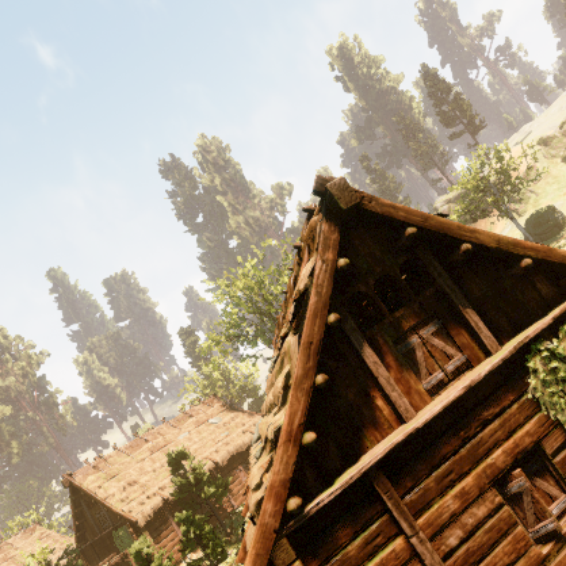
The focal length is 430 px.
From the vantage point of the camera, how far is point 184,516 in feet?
60.6

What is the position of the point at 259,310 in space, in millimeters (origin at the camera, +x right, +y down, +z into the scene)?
(-1813, 2516, 38338)

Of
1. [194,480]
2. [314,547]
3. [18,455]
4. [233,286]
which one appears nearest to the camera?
[314,547]

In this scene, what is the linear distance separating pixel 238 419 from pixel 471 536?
97.3 ft

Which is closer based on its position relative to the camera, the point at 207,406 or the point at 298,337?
the point at 298,337

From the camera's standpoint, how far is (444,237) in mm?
7681

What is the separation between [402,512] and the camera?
6.25 meters

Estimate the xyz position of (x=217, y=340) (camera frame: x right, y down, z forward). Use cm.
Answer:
(-532, 500, 3775)

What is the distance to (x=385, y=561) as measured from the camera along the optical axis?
6.10 m

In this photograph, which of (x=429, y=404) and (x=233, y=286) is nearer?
(x=429, y=404)

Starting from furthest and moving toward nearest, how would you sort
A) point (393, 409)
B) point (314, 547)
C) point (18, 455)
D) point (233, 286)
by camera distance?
1. point (18, 455)
2. point (233, 286)
3. point (393, 409)
4. point (314, 547)

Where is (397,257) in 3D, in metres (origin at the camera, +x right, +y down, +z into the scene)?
(2.20, -0.46, 8.02)

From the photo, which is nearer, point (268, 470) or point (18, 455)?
point (268, 470)

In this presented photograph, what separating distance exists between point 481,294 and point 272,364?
7.78 m

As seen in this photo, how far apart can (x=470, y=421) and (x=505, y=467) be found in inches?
35.8

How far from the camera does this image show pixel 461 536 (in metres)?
6.27

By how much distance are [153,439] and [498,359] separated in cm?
2999

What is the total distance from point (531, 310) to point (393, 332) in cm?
288

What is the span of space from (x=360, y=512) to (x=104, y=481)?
86.3 ft

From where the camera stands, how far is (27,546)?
41.8 metres

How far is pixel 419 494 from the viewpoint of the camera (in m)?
6.43

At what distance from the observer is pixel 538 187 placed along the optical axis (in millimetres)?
46138

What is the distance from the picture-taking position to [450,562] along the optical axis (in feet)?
20.2
